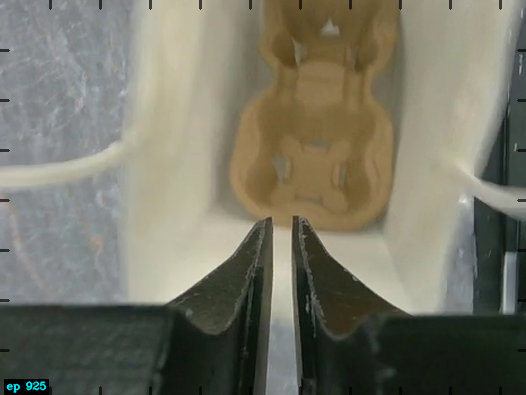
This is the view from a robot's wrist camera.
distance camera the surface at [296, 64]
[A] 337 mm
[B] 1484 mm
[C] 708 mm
[A] 337 mm
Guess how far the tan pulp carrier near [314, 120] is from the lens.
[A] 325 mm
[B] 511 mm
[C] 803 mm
[A] 325 mm
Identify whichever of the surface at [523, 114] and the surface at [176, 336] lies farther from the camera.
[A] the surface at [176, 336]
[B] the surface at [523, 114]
[B] the surface at [523, 114]
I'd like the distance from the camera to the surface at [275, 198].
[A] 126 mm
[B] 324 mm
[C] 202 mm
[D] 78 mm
[B] 324 mm
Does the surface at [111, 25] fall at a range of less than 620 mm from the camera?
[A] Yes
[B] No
[A] Yes
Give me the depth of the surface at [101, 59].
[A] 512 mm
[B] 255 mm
[A] 512 mm
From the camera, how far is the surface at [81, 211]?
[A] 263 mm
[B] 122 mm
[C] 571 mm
[C] 571 mm
